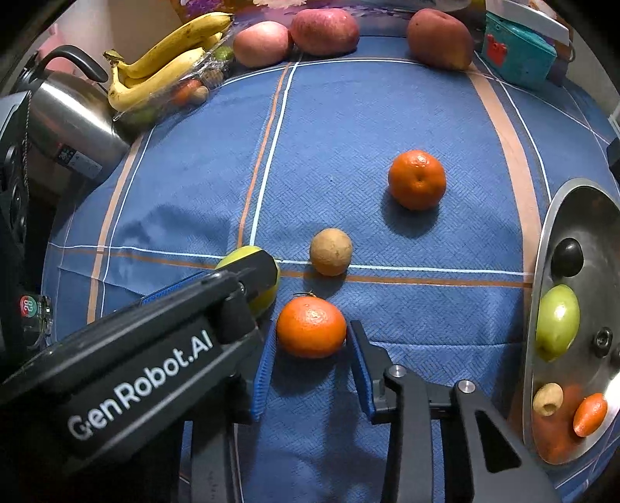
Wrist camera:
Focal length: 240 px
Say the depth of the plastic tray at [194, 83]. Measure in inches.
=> 7.8
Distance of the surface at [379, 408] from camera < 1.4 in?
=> Nope.
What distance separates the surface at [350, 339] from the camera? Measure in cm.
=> 11.0
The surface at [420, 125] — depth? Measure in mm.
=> 149
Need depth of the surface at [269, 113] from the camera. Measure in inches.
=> 7.4
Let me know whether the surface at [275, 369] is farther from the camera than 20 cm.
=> Nope.
